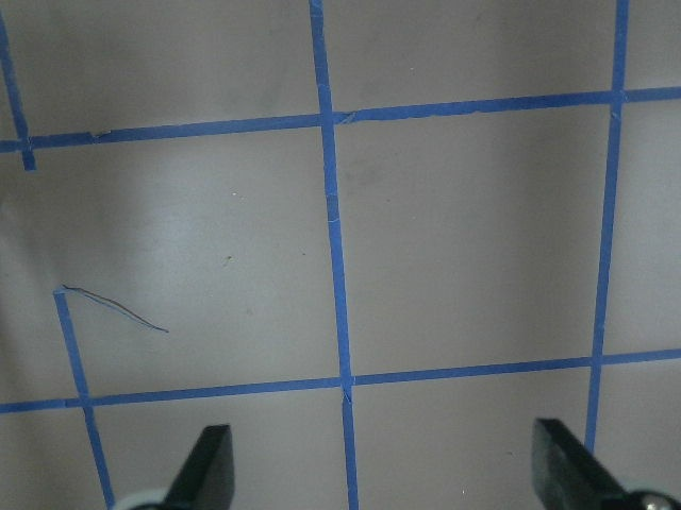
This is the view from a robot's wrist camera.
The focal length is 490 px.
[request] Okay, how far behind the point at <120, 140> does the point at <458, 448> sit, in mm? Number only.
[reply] 91
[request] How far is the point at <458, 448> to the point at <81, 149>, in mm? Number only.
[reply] 442
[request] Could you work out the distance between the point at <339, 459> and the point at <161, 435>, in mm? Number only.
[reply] 176
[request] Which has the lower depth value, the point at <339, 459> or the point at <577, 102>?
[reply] point at <577, 102>
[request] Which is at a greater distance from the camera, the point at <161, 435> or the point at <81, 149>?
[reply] point at <161, 435>
